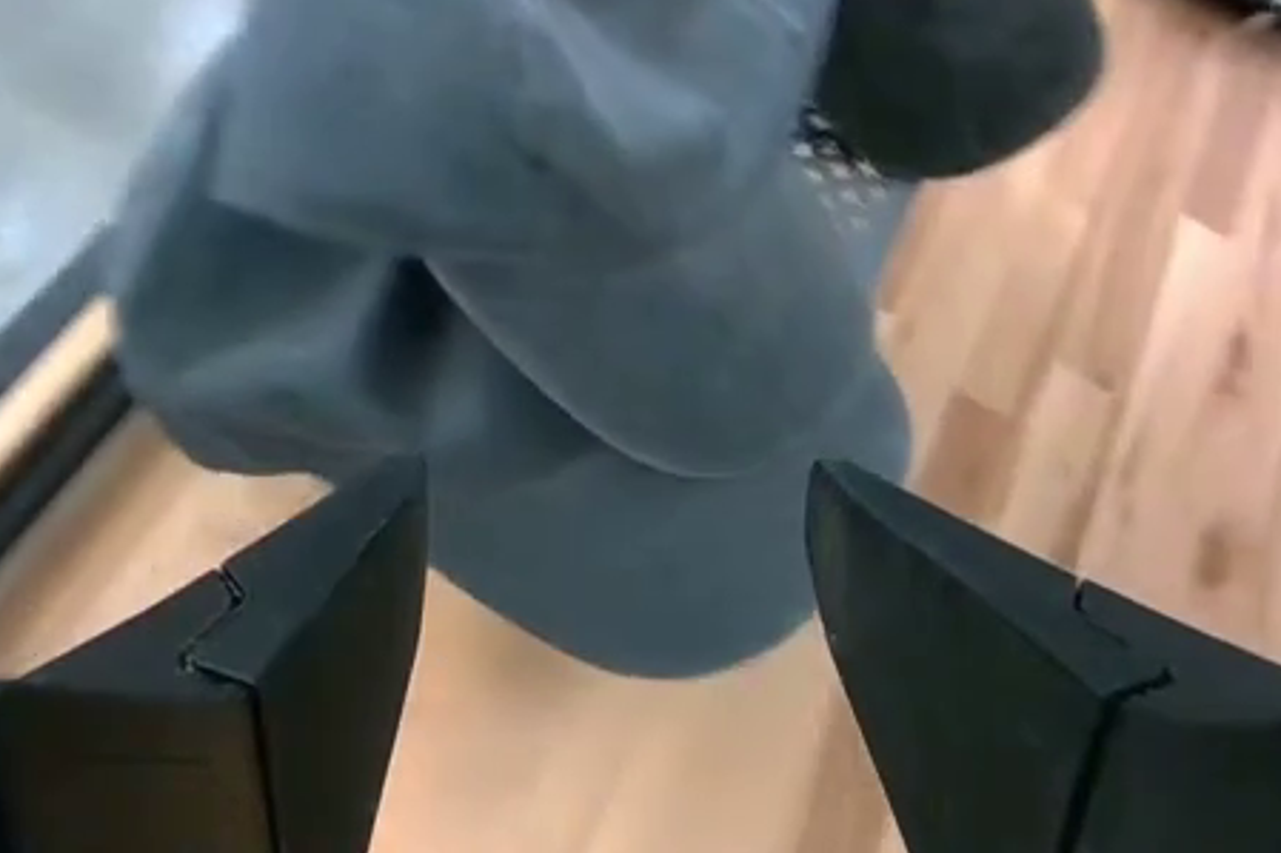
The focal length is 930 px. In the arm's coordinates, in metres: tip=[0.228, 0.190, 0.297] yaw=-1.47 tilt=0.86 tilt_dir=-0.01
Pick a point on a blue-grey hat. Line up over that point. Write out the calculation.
Blue-grey hat: at (540, 178)
Where the gripper would land: (475, 760)
Error right in the image ≈ -0.005 m (measured parallel to the ground, though from here the point appears right of the landing spot)
Error up in the image ≈ 0.090 m
Image right, in the arm's axes = (cos(yaw), sin(yaw)) = (cos(-1.47), sin(-1.47)) = (0.101, -0.995)
Image up, in the arm's axes = (-sin(yaw), cos(yaw)) = (0.995, 0.101)
Move = error right * image right + error up * image up = -0.005 * (0.101, -0.995) + 0.090 * (0.995, 0.101) = (0.089, 0.014) m
Target = tip + move = (0.228, 0.190) + (0.089, 0.014) = (0.317, 0.204) m
Length of the move = sqrt(0.089^2 + 0.014^2) = 0.090 m
Lined up before moving (within 0.02 m)? 0.090 >= 0.02, so no
